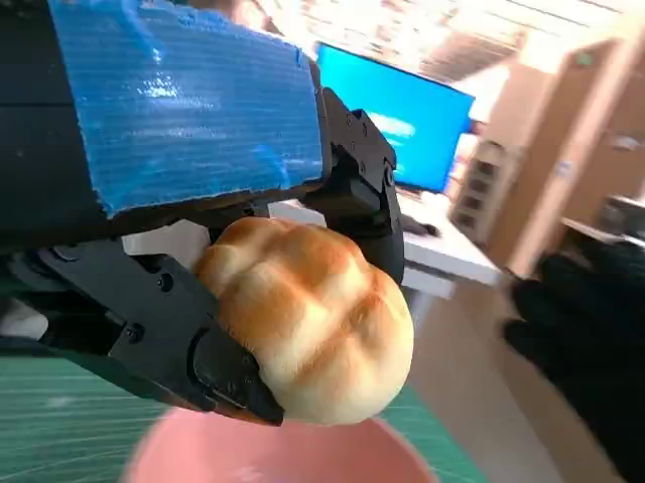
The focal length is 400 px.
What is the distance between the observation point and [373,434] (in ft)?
1.02

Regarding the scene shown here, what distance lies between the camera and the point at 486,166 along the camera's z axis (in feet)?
13.91

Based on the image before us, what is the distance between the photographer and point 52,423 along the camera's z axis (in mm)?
331

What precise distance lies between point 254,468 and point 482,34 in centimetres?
487.1

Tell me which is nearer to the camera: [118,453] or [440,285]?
[118,453]

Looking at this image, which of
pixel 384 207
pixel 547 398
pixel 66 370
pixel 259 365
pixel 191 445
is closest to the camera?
pixel 259 365

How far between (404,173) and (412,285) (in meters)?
0.39

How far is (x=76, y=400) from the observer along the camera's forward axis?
35.9 centimetres

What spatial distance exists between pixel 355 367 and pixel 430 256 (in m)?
1.08

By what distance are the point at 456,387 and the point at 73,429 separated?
2058 millimetres

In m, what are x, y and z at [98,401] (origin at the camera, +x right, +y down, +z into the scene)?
(-0.209, 0.148, 0.367)

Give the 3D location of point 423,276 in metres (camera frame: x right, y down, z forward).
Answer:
(0.300, 0.094, 1.155)

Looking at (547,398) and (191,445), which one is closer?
(191,445)

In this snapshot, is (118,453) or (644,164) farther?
(644,164)

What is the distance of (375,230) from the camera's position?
15.5 centimetres

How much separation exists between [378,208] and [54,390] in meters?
0.38

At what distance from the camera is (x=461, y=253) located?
1.21 metres

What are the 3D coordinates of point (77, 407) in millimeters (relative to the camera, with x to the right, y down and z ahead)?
(-221, 148, 354)

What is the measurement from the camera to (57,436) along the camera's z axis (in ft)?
1.06

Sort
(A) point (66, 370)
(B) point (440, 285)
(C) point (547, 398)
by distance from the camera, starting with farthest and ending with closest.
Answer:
(C) point (547, 398), (B) point (440, 285), (A) point (66, 370)

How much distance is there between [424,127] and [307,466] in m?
1.16

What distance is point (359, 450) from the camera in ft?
1.01

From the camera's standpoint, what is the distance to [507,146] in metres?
4.15
